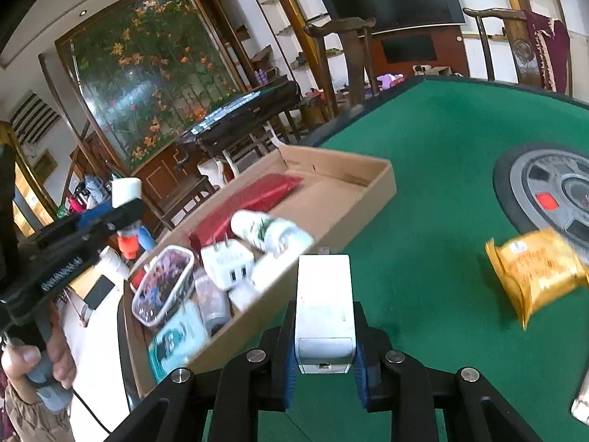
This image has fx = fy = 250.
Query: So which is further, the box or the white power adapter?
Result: the box
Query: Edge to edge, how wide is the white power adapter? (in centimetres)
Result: roughly 2.3 cm
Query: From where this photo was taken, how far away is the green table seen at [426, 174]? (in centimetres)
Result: roughly 25.3 cm
